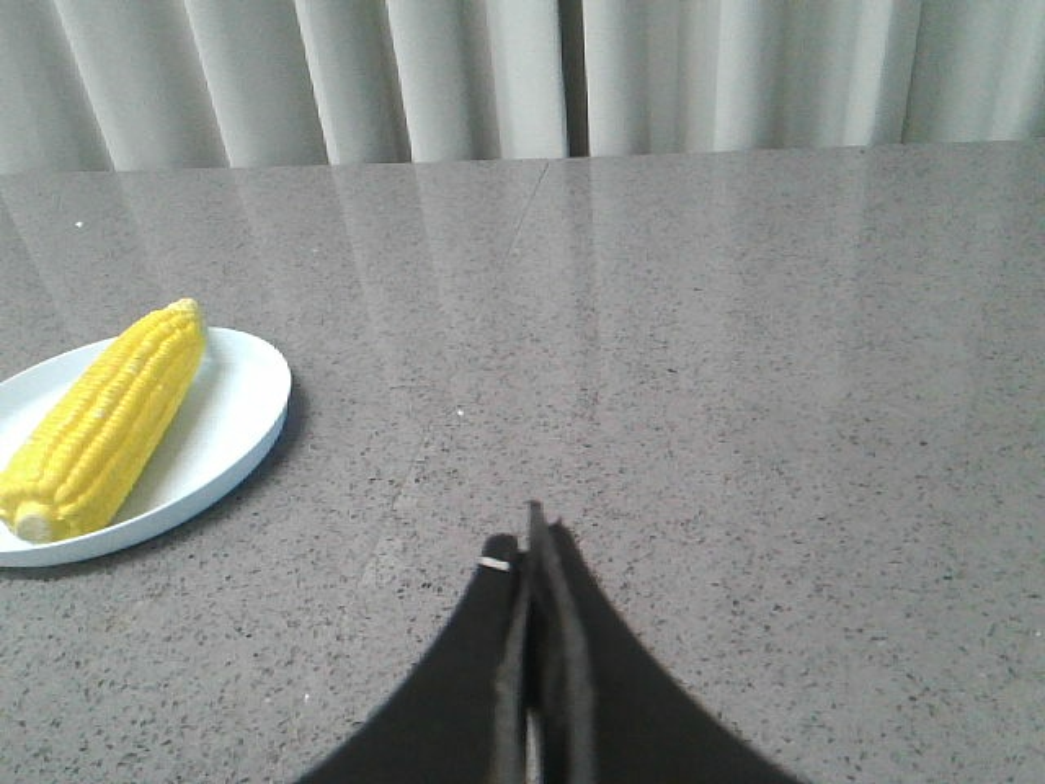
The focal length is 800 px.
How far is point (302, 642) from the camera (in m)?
0.310
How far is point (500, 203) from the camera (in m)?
0.668
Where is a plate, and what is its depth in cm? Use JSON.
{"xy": [226, 425], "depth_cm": 42.8}
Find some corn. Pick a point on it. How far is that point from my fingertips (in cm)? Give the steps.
Where the fingertips would meet: pixel (538, 593), depth ~ 11.7 cm
Corn: pixel (67, 482), depth ~ 34.5 cm
Forward = object depth - fingertip depth = 34.5 - 11.7 = 22.8 cm
Right of the fingertips ~ -19.4 cm
Down from the fingertips ~ 1.5 cm
Distance = sqrt(forward**2 + right**2 + down**2) = sqrt(22.8**2 + (-19.4)**2 + 1.5**2) = 30.0 cm
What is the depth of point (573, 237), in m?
0.597
